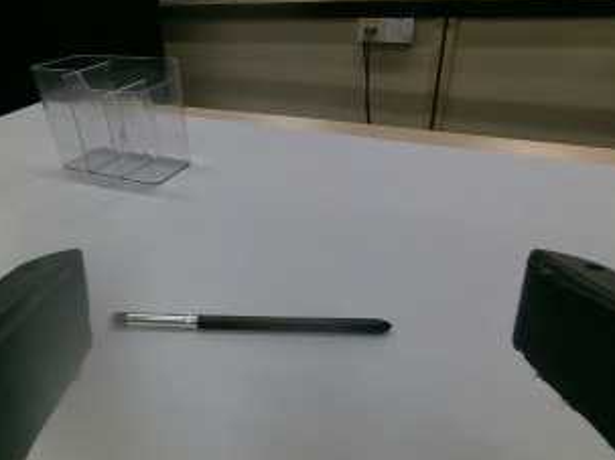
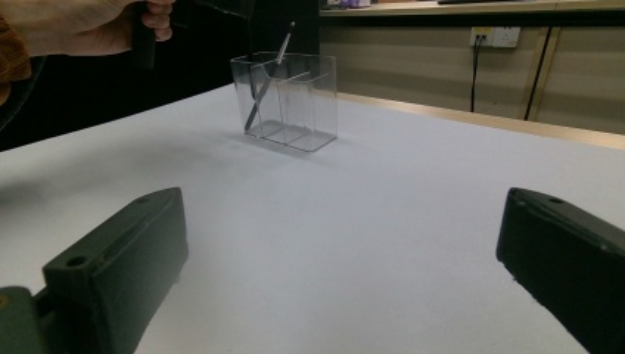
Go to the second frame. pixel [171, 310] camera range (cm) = 20.3
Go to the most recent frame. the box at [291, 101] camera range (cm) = 36.1
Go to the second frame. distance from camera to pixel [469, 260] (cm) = 21.9
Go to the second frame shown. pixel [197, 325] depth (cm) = 19.3
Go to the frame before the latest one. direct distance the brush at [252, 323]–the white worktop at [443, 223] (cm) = 16.5
